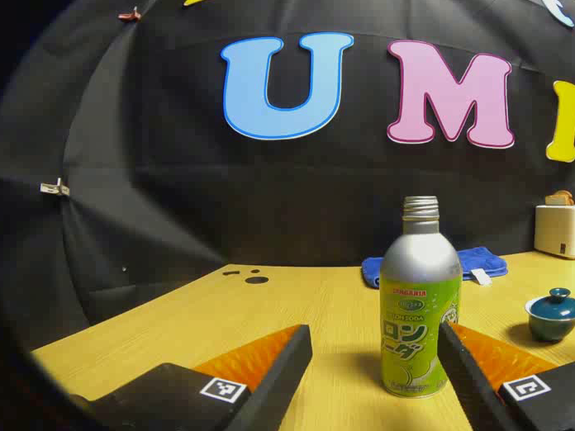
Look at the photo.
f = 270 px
<question>What's the depth to the desk at (307, 300) in cm?</question>
<answer>41.5cm</answer>
<question>What depth would a depth sensor at the camera report for the surface at (160, 283) in cm?</question>
<answer>62.3cm</answer>
<question>From this vantage point, how far off is the surface at (395, 138) in cm?</question>
<answer>49.2cm</answer>
